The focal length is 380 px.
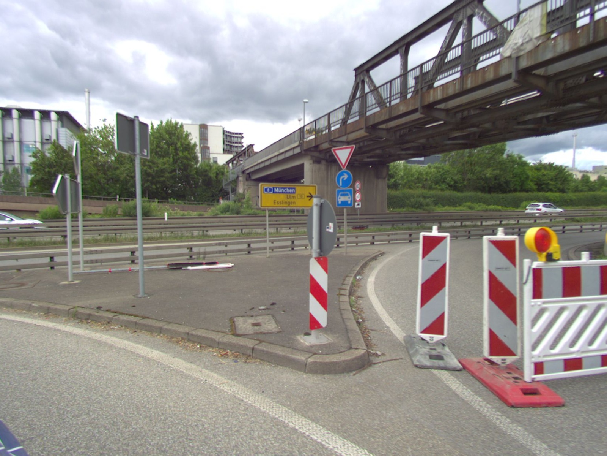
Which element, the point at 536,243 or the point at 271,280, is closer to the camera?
the point at 271,280

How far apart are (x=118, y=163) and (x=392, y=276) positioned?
57.4 meters

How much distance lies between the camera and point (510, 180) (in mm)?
82044

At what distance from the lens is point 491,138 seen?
24.4 metres

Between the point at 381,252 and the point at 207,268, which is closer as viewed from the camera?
the point at 207,268

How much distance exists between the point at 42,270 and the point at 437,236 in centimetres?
1013

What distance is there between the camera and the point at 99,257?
12932mm

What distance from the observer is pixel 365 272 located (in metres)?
9.77

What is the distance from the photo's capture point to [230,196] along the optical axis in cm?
5297

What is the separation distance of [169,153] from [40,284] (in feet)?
156

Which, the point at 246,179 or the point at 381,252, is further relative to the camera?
the point at 246,179

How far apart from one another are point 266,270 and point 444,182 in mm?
76478

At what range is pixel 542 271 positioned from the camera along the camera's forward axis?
3.08m

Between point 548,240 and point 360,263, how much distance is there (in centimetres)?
1311

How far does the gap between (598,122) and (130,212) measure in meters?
27.4

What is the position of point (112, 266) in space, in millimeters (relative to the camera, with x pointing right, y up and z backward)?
(-5333, -1045, -10322)

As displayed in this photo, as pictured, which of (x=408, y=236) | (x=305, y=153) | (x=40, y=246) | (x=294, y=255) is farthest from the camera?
(x=305, y=153)

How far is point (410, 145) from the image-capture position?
25698 millimetres

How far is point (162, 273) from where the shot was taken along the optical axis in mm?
8880

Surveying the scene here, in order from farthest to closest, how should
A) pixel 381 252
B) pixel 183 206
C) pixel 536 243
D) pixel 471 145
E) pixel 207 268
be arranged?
pixel 183 206 > pixel 471 145 > pixel 536 243 > pixel 381 252 > pixel 207 268

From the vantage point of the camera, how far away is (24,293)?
21.8ft

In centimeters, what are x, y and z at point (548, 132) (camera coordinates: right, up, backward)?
(1310, 498, -2099)

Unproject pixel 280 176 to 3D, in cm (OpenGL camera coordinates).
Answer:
(-304, 658, -4952)
